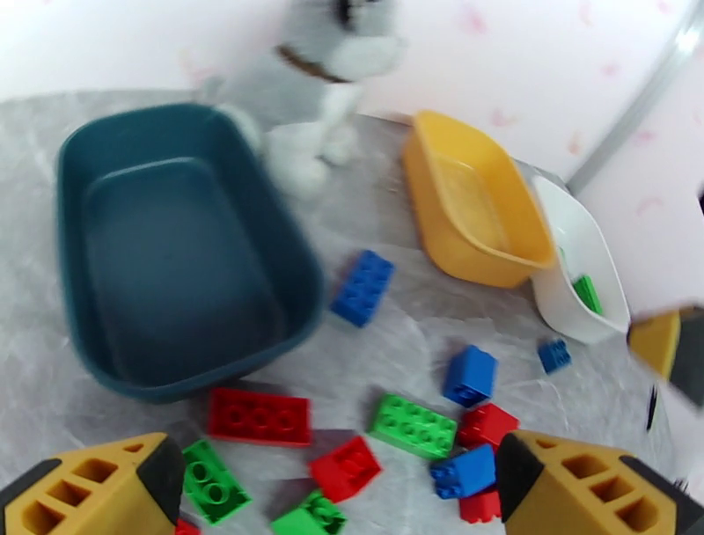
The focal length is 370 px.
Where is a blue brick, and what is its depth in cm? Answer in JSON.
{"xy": [360, 296], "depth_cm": 29.7}
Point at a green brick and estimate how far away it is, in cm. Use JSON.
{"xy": [404, 424], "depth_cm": 24.6}
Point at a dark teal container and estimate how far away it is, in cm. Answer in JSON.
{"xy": [192, 274], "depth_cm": 27.1}
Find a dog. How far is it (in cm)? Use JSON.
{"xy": [291, 105], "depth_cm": 29.0}
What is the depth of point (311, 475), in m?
0.223
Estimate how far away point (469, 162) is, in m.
0.507
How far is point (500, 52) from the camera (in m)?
0.432
